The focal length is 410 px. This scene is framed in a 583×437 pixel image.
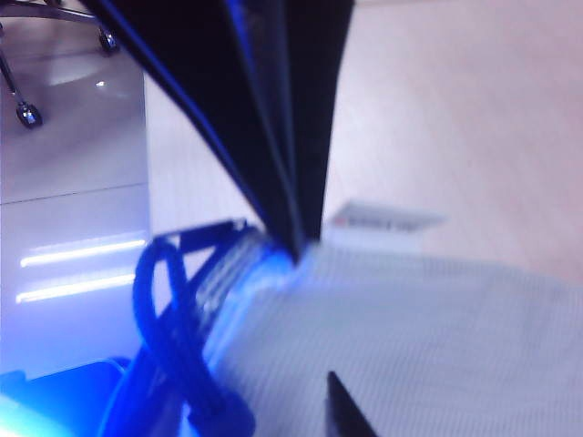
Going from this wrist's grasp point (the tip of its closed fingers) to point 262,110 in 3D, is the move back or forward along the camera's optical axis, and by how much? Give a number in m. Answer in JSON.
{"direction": "back", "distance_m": 0.026}

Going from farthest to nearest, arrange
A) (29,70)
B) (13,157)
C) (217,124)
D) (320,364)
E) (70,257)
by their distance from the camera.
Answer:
(29,70)
(13,157)
(70,257)
(320,364)
(217,124)

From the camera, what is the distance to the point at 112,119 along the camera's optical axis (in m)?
1.316

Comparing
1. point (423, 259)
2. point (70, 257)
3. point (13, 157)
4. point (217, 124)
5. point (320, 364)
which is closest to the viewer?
point (217, 124)

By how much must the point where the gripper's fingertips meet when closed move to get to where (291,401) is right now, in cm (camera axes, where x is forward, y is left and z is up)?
(7.8, -0.7, -4.0)

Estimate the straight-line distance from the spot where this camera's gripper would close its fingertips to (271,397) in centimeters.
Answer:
8.7

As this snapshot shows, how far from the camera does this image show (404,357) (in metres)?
0.187

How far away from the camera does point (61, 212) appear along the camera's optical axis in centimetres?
113.9

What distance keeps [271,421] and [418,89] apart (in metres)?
0.227

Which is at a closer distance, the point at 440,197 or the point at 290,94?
the point at 290,94

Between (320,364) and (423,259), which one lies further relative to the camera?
(423,259)

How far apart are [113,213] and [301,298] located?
3.503ft

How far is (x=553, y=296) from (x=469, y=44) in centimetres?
20.1

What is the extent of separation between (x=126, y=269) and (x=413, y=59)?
95.0cm

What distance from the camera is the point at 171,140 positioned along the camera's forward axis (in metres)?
0.254

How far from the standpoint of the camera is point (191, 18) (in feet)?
0.198

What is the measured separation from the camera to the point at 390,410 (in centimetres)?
17.5

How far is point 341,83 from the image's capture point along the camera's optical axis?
0.939ft

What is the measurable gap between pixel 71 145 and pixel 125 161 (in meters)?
0.182

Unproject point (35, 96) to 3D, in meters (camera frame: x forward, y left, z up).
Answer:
(1.361, 0.856, 0.397)

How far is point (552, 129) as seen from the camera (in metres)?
0.268

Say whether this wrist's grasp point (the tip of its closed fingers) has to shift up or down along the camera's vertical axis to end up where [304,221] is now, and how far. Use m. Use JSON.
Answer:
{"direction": "up", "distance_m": 0.036}

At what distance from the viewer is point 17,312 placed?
3.247 ft

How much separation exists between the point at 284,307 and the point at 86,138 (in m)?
1.282

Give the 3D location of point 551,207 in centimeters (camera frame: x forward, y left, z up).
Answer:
(23.6, -14.4, 0.6)

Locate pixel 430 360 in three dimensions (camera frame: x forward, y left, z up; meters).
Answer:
(0.187, -0.060, -0.065)
